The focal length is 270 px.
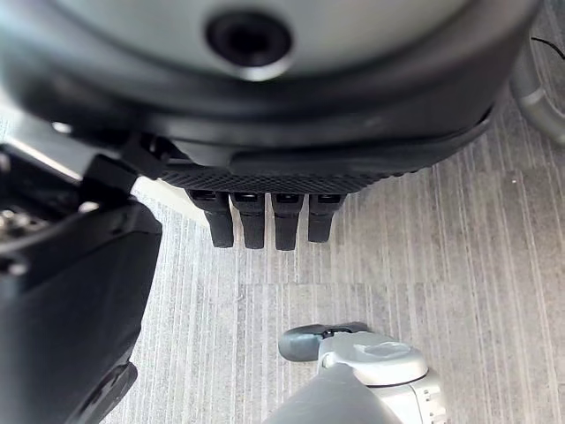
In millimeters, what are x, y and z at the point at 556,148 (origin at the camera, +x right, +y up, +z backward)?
(570, 149, -545)

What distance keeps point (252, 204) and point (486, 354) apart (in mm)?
647

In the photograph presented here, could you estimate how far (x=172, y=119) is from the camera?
55 mm

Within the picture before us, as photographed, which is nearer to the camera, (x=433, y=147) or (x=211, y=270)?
(x=433, y=147)

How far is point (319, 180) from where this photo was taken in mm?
84

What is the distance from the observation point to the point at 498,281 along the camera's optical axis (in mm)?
542

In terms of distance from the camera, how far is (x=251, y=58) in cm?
4.7

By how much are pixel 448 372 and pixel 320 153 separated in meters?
0.665

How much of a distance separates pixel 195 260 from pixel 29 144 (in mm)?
566

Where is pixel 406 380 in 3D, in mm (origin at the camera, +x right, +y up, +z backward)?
(115, -147, -246)

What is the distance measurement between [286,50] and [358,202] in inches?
23.56

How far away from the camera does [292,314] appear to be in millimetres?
592

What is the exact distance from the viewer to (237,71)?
49 millimetres

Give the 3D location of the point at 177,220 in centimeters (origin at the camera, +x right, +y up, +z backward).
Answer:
(-24.4, 0.1, -62.0)

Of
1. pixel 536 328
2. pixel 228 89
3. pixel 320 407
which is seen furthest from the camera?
pixel 536 328

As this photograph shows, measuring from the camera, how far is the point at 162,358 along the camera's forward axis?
55.7 centimetres

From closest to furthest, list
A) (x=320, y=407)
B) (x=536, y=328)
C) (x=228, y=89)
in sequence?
(x=228, y=89) → (x=320, y=407) → (x=536, y=328)

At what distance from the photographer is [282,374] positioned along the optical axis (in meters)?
0.548

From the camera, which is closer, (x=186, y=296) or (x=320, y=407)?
(x=320, y=407)

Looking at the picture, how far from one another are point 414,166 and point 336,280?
1.855ft

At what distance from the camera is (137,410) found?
1.746ft

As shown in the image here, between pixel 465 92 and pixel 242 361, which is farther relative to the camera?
pixel 242 361

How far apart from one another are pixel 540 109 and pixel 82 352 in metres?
0.797
